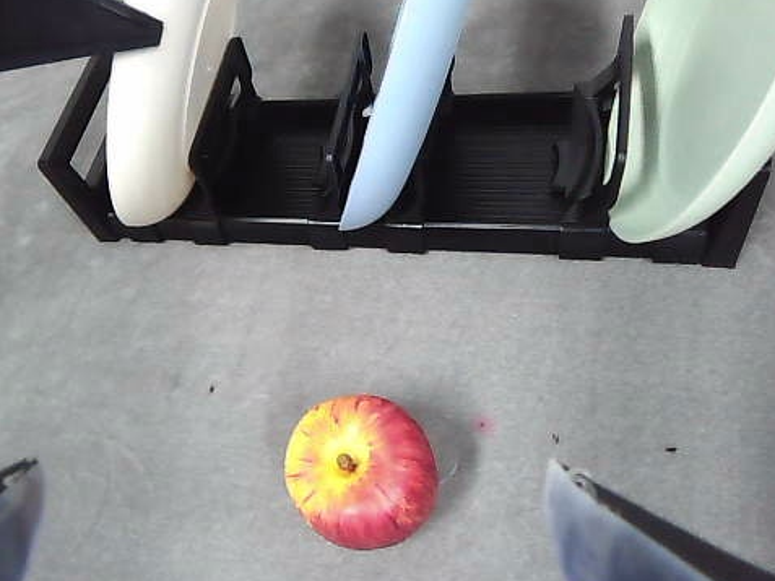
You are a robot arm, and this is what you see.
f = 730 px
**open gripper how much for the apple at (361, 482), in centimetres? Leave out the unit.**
6.9

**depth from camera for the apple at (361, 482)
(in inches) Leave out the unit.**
12.8

